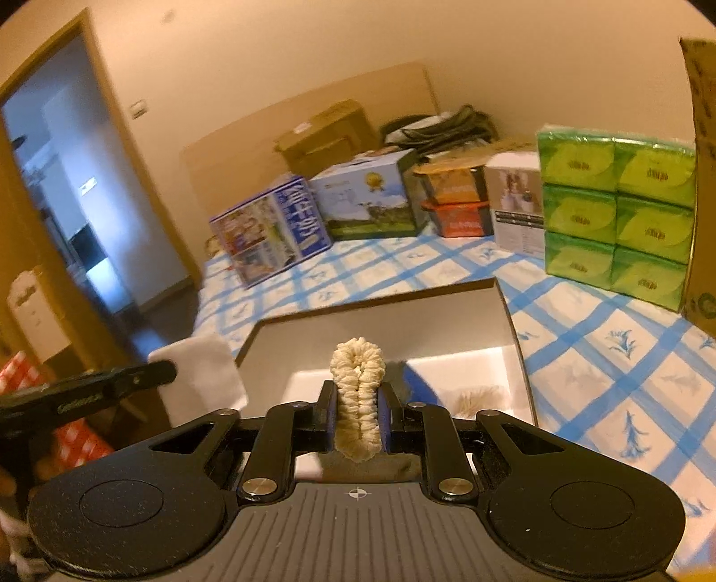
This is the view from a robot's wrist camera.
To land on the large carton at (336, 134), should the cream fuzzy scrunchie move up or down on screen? Up.
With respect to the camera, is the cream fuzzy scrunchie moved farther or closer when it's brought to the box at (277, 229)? Farther.
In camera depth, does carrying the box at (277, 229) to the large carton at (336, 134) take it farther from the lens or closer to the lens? Farther.
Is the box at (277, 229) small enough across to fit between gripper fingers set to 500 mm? Yes.
